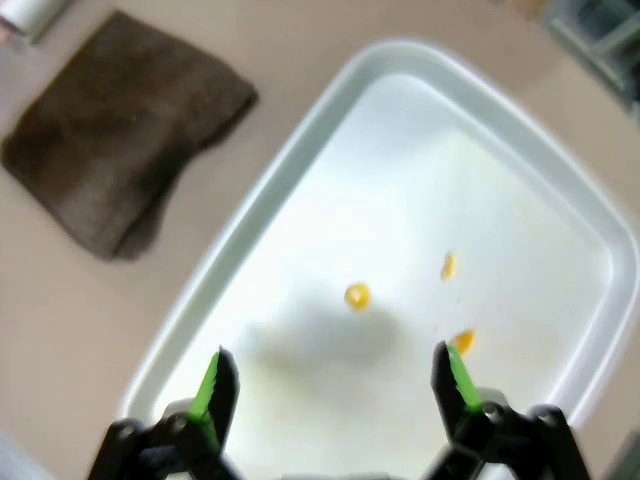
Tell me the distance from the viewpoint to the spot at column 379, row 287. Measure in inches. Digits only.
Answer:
9.3
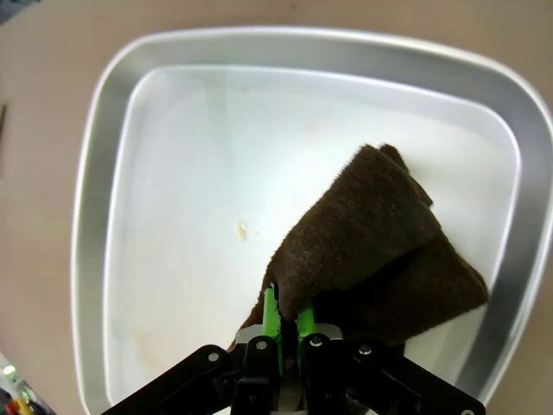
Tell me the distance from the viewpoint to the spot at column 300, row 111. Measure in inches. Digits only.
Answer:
6.9
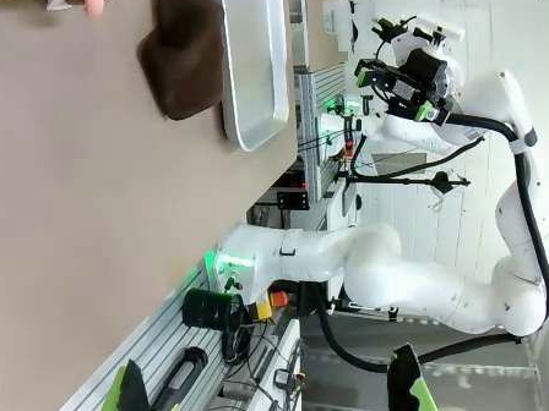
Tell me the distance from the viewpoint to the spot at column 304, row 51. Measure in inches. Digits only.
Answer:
72.6
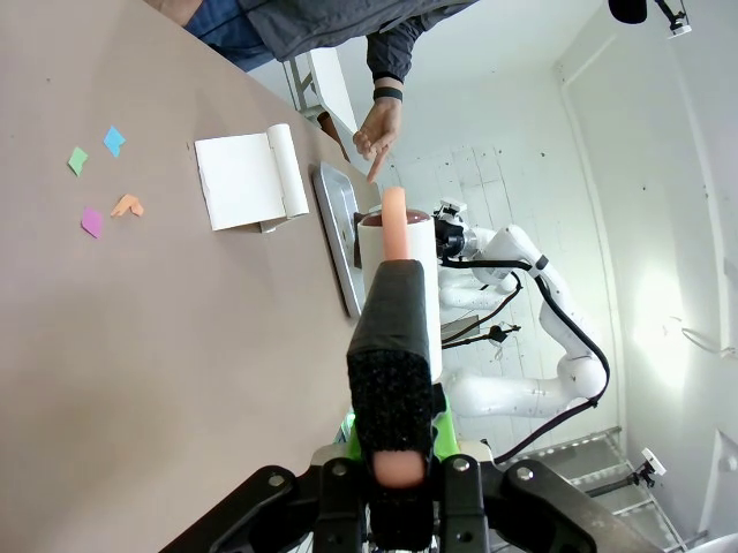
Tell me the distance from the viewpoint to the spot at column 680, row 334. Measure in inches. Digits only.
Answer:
93.0
